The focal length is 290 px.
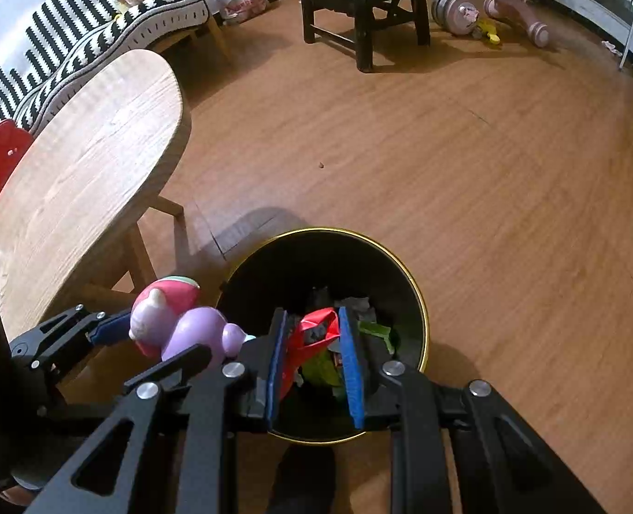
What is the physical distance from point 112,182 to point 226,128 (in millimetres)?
753

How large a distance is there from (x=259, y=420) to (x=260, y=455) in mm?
560

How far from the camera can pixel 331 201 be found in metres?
0.641

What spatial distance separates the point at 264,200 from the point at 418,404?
661mm

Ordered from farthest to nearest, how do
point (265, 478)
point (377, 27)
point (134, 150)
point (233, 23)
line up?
point (233, 23), point (377, 27), point (265, 478), point (134, 150)

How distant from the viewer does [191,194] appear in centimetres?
74.2

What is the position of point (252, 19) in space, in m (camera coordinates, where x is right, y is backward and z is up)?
(-0.389, -1.240, 1.437)

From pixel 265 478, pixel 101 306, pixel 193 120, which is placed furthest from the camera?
pixel 193 120

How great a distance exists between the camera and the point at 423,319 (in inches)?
10.67

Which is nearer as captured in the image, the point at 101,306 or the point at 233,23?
the point at 101,306

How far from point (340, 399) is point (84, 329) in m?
0.400

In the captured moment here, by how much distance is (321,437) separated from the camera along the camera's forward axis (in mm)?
259

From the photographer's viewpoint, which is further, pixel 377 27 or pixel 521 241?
pixel 377 27

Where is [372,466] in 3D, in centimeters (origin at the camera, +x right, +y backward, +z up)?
(10.8, -42.6, -40.0)

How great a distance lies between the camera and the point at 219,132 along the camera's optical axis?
82.0 cm

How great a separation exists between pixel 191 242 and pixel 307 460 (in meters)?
0.571

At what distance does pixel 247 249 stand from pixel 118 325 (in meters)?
0.496

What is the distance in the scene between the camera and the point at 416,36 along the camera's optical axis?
0.868 m

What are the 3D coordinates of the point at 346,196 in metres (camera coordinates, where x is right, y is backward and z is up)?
(0.069, -0.637, 0.137)

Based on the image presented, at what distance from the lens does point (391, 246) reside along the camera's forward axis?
574 millimetres

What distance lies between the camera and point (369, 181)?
64.1 centimetres

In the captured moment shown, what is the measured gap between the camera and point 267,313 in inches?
17.54

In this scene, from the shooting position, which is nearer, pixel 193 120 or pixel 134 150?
pixel 134 150
